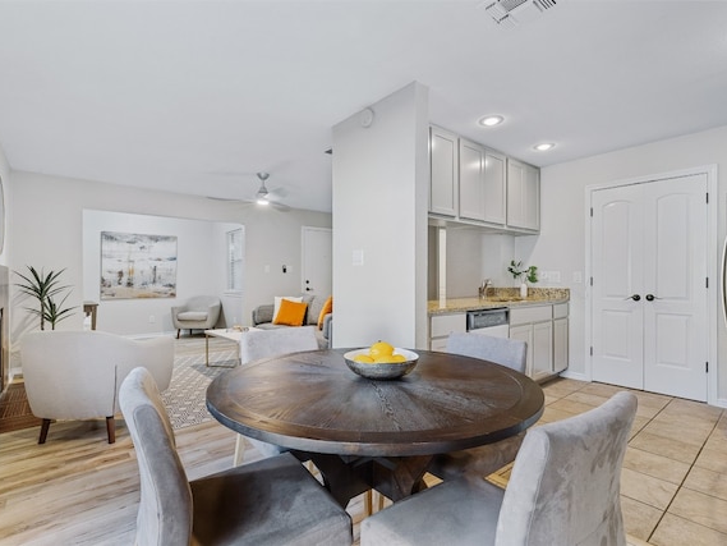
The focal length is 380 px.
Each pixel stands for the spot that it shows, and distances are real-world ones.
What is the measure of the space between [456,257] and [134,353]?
304cm

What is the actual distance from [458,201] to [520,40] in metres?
1.31

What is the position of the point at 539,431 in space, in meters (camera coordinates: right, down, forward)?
(0.33, 0.30, 0.73)

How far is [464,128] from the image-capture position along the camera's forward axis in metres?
3.11

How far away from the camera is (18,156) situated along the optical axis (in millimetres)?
3883

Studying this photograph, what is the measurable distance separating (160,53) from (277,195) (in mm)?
3587

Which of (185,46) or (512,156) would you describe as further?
(512,156)

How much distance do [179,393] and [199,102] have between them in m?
2.53

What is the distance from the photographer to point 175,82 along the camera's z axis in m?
2.42

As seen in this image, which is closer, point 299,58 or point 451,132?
point 299,58

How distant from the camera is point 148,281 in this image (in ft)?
23.0

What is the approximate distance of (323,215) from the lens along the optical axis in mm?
7238

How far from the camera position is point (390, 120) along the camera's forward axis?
2546 mm

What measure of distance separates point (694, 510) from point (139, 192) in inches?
239

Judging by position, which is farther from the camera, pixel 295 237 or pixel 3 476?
pixel 295 237

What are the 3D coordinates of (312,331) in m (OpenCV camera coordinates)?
(-0.30, 0.35, 2.28)

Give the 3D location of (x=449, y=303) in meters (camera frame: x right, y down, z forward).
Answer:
(0.73, 0.26, 3.27)

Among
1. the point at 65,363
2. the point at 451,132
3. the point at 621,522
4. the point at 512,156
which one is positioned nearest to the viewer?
the point at 621,522

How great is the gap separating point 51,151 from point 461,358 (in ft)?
14.2

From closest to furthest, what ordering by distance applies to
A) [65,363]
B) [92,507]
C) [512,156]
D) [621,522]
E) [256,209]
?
[621,522], [92,507], [65,363], [512,156], [256,209]

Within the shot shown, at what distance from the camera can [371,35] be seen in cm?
192

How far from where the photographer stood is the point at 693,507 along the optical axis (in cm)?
184

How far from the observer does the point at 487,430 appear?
951 millimetres
